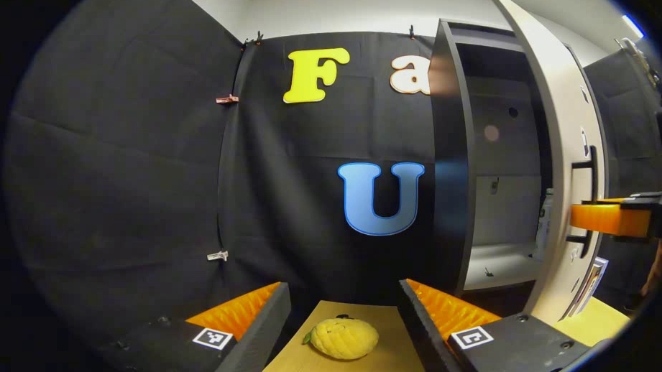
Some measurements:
Q: Need to know the nearer one: the yellow lemon-like fruit near (343,338) or pixel (336,149).
A: The yellow lemon-like fruit near (343,338)
Q: distance camera pixel (176,126)
(Unit: meters)
A: Around 0.64 metres
Q: In three-dimensional space, how far apart are the yellow lemon-like fruit near (343,338) and the tall cabinet near (452,151) in meters?
A: Around 0.59 metres
Q: From the camera, how far is the tall cabinet near (452,151) in meters?
A: Around 0.44 metres
Q: Which one is closer up, pixel (310,101) or pixel (485,38)?
A: Pixel (485,38)
Q: Depth estimate for pixel (458,87), please. (Unit: meters)
A: Around 0.35 metres
